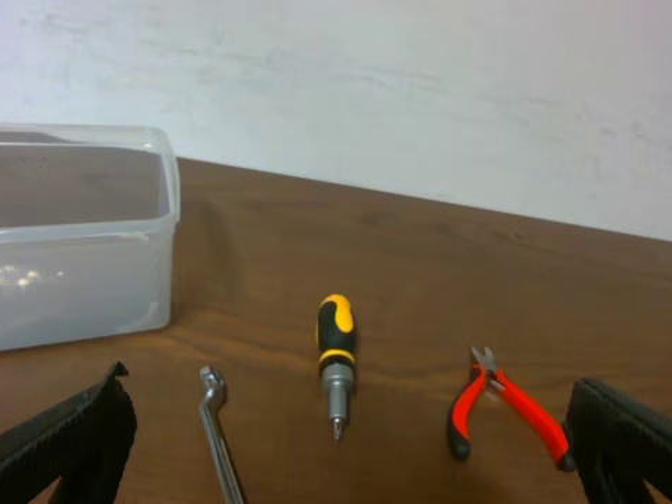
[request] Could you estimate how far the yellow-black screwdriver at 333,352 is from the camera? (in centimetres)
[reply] 31 centimeters
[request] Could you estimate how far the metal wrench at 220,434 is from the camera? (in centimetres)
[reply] 27 centimeters
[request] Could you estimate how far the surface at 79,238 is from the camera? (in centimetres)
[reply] 26 centimeters
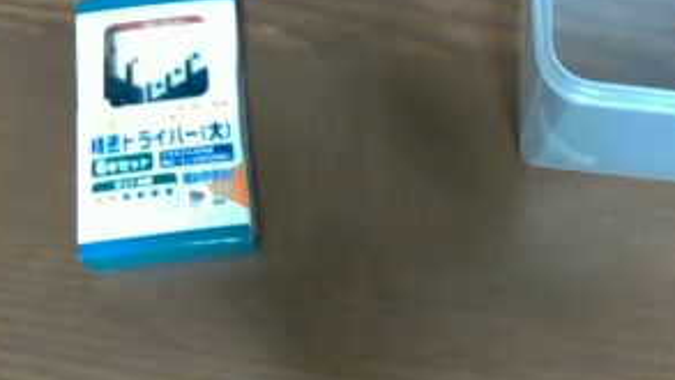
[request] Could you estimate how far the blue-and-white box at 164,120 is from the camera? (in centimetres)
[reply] 35 centimeters
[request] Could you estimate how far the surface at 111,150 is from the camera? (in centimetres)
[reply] 35 centimeters
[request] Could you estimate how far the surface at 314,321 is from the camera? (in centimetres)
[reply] 33 centimeters
